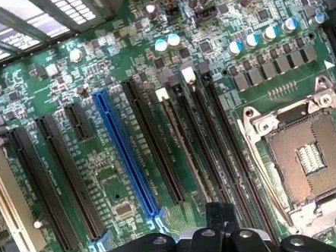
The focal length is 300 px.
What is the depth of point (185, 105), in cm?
20.1
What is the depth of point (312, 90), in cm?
21.1
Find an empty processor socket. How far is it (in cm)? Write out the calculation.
Location: (312, 162)
Edges: (295, 121), (327, 195)
Size in pixels = sqrt((327 - 295)^2 + (195 - 121)^2) = 81 px
Real size: about 5.8 cm
Distance from the camera = focal length * real size / size in pixels = 300 * 5.8 / 81 = 21.5 cm
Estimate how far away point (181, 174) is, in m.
0.21
